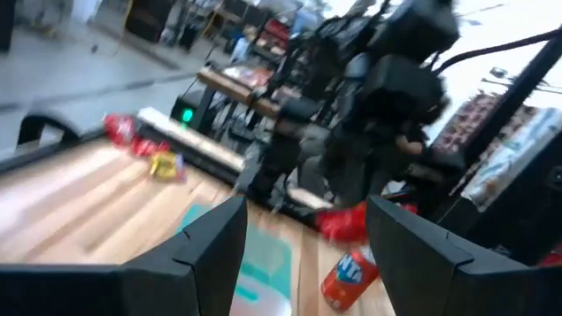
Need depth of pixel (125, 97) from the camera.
about 296 centimeters
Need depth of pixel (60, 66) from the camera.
about 287 centimeters
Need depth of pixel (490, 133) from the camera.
about 57 centimeters
